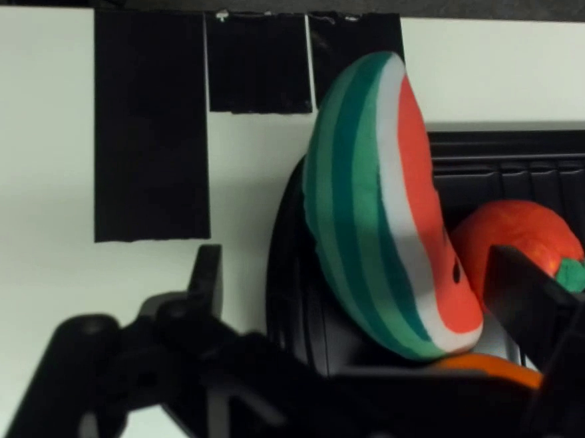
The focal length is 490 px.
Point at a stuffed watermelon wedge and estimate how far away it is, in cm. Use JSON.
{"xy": [381, 219], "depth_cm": 15.8}
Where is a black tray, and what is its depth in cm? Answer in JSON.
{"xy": [548, 149], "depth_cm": 23.5}
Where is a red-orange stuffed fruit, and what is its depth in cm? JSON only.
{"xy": [519, 232], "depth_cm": 20.2}
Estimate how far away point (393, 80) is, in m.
0.164
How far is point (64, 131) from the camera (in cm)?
21.5
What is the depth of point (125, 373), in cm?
11.0
